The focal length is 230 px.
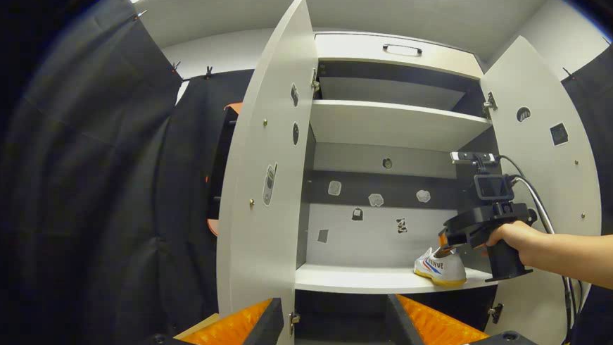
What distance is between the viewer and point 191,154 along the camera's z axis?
0.928 meters

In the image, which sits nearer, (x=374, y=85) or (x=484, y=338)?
(x=484, y=338)

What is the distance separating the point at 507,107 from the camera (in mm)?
331

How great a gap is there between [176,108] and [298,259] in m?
0.975

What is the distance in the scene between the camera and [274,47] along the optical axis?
0.224m

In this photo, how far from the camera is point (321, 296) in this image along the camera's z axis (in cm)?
57.6

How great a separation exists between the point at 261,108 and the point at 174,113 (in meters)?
0.970

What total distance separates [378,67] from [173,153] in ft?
2.820

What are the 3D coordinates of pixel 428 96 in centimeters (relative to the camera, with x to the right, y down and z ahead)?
(37.6, -29.0, 60.5)

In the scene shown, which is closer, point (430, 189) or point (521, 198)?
point (521, 198)

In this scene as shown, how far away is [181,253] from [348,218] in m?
0.708

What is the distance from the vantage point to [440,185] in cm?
64.4

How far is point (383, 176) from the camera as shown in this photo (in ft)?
2.239

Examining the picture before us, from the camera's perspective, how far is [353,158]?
2.319 ft

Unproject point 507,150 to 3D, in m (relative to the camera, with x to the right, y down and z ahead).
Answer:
(0.431, -0.073, 0.344)

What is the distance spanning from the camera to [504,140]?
352 mm

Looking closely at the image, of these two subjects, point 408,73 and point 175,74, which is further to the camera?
point 175,74

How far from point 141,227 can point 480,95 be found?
1209 millimetres

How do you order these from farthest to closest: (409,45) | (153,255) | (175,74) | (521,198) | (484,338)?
(175,74) → (153,255) → (409,45) → (521,198) → (484,338)

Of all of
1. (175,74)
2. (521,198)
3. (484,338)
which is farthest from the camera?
(175,74)

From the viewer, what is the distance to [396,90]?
616 millimetres

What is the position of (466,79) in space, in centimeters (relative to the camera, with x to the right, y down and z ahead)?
(42.8, -31.8, 46.3)

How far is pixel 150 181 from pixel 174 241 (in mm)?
293
